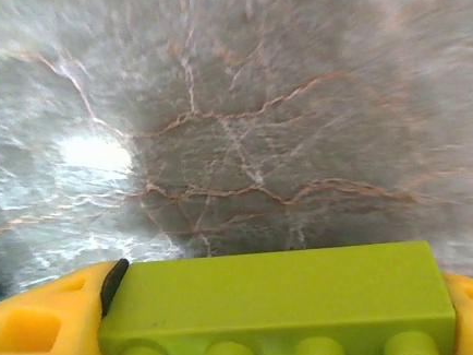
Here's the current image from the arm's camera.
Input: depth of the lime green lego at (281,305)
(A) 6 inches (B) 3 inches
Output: (B)
